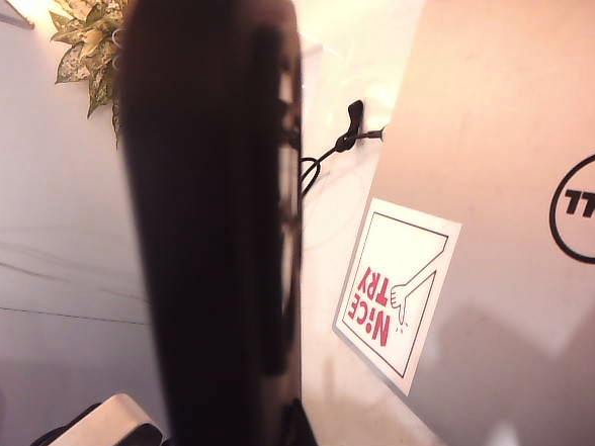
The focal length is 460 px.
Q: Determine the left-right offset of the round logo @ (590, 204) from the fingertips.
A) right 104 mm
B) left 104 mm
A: A
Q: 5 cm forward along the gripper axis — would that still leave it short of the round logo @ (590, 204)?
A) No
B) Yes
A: B
